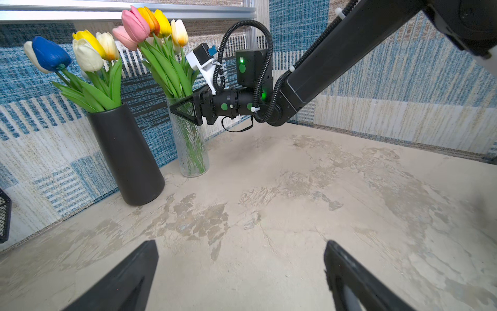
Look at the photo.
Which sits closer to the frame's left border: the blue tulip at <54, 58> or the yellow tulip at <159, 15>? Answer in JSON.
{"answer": "the blue tulip"}
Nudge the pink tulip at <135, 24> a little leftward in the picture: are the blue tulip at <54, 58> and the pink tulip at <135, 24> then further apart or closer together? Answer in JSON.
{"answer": "closer together"}
